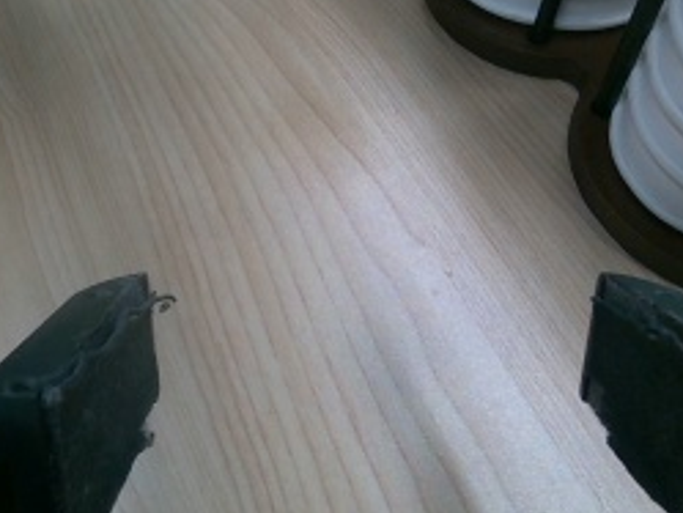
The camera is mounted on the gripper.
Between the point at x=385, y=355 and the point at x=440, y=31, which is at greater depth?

The point at x=440, y=31.

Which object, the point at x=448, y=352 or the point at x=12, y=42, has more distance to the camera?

The point at x=12, y=42.

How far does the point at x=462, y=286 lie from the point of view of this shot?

18.9 centimetres.

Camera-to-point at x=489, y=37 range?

22.1 centimetres.

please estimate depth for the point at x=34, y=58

24.7 centimetres.

